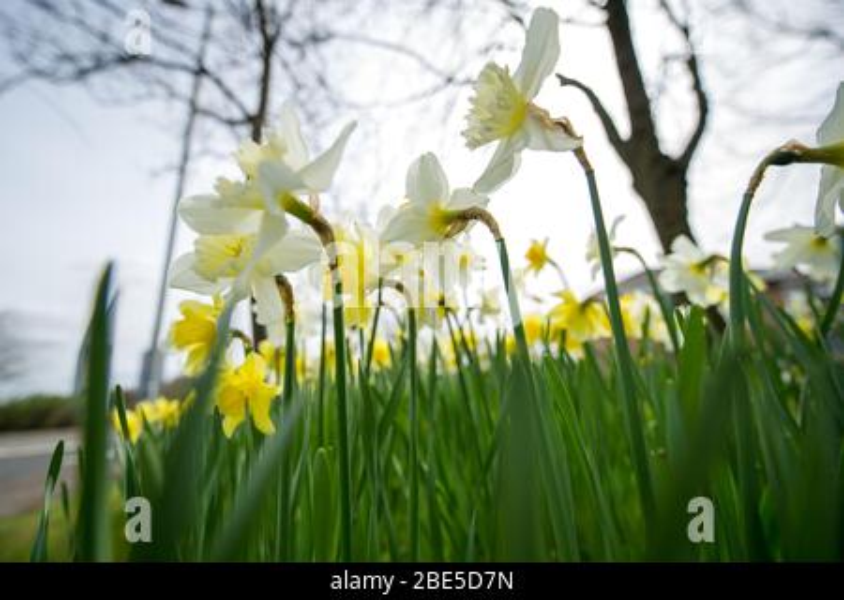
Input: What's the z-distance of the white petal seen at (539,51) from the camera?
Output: approx. 30.3 cm
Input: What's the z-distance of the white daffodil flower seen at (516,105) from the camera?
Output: approx. 32.5 cm
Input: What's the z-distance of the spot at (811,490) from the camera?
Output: approx. 19.1 cm
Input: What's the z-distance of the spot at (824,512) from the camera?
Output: approx. 19.6 cm
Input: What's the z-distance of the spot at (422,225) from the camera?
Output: approx. 34.5 cm
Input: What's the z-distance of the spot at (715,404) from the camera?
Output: approx. 16.8 cm
